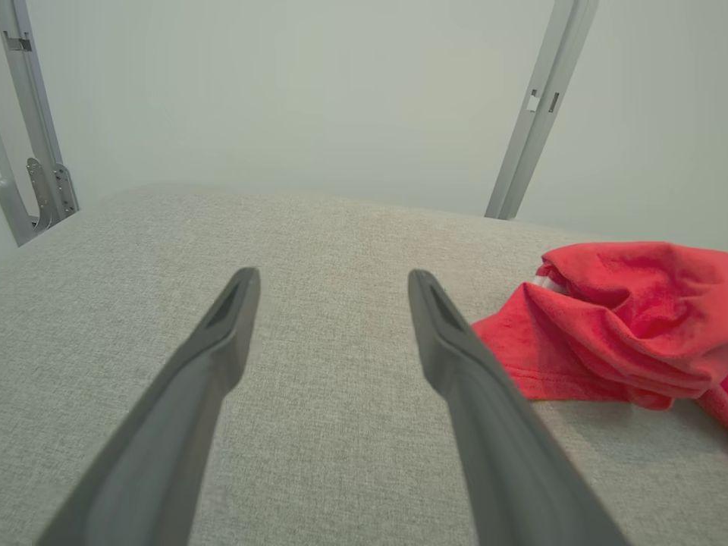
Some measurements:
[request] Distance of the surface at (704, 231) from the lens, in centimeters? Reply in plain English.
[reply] 84 cm or so.
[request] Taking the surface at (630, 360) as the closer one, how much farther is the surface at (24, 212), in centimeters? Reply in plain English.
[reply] by 48 cm
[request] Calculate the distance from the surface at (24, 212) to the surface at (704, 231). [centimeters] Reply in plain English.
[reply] Close to 146 cm.
